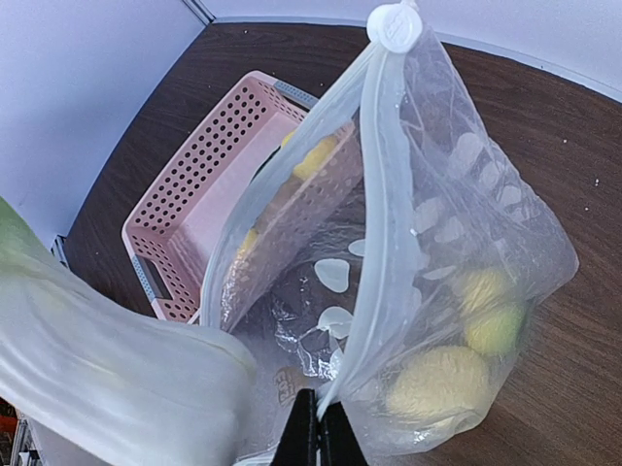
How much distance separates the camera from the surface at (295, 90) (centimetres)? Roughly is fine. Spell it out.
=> thirty-five centimetres
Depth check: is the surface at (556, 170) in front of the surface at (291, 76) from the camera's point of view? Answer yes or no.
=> yes
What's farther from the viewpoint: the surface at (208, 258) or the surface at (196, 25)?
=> the surface at (196, 25)
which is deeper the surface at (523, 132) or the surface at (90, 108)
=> the surface at (90, 108)
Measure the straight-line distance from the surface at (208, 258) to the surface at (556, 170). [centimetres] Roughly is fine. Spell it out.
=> forty-four centimetres
